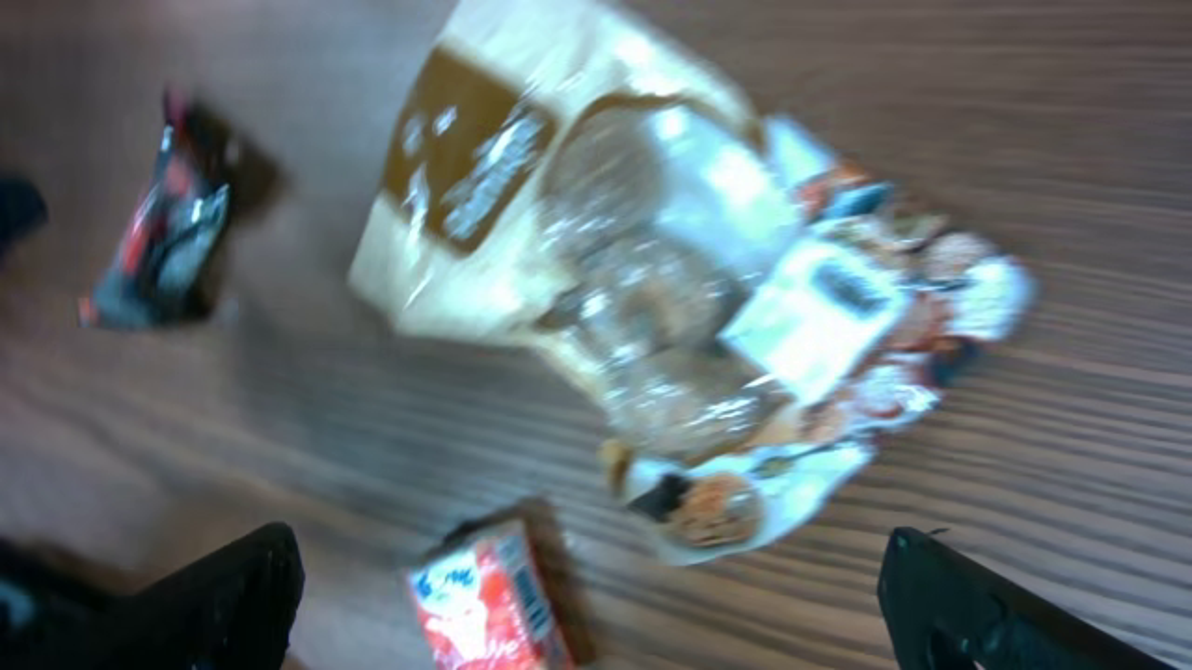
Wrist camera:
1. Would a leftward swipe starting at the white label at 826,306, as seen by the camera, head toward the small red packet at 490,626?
Yes.
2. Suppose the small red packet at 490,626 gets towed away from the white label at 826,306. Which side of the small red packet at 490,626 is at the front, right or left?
Left.
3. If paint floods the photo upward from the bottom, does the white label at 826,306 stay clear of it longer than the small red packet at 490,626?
Yes.
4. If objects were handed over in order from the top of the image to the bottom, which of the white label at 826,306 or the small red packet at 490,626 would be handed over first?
The white label.
